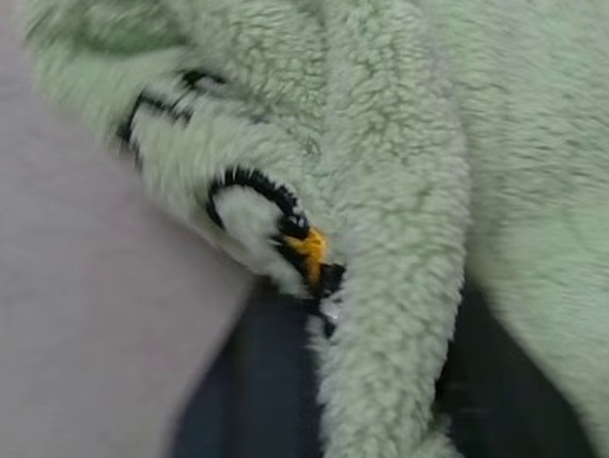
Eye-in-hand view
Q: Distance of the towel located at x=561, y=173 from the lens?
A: 9.9cm
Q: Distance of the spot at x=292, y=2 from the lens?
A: 7.9cm
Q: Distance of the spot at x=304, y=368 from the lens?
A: 6.0cm
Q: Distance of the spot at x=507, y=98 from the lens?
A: 10.0cm
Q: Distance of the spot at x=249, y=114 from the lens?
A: 8.4cm
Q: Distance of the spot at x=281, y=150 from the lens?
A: 7.8cm
